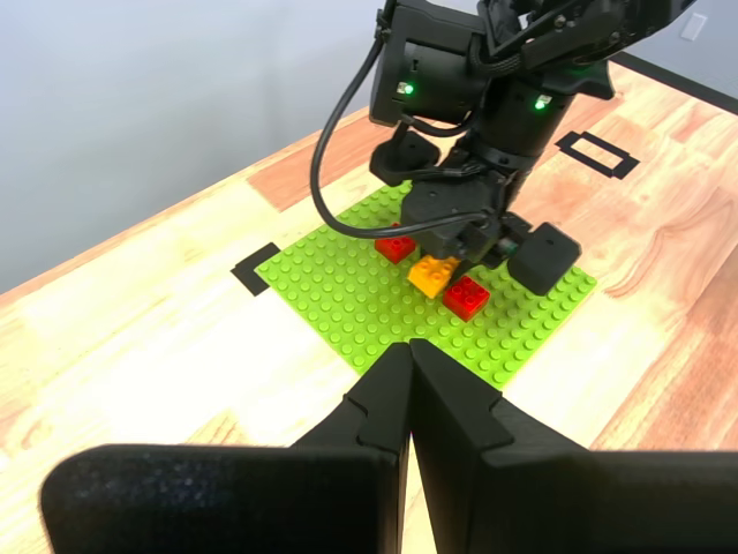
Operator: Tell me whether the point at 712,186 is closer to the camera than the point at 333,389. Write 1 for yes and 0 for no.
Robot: 0
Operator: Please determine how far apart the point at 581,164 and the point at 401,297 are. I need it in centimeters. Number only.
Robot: 33.2
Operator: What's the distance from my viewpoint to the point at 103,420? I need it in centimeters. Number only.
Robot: 37.0
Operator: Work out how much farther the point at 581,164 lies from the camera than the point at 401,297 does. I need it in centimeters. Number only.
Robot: 14.2
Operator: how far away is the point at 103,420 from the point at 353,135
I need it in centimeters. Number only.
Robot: 44.3
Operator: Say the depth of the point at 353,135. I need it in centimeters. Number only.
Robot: 61.6
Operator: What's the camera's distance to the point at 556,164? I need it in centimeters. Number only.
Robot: 59.3
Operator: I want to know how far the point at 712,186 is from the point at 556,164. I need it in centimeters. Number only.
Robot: 19.4
